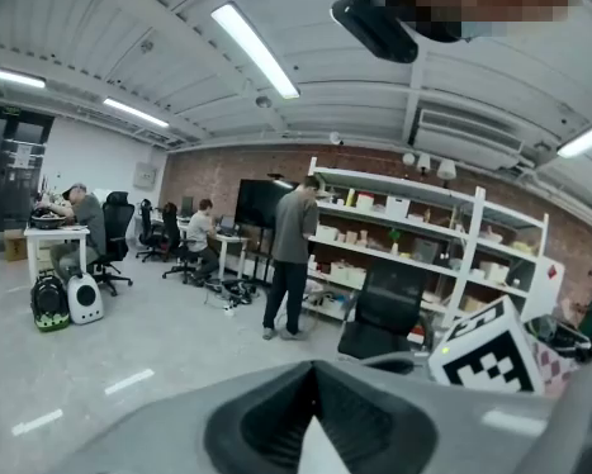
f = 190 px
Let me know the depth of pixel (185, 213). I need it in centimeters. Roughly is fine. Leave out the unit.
316
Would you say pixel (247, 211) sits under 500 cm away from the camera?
Yes
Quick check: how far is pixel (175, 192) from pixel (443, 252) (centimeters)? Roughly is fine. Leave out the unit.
484
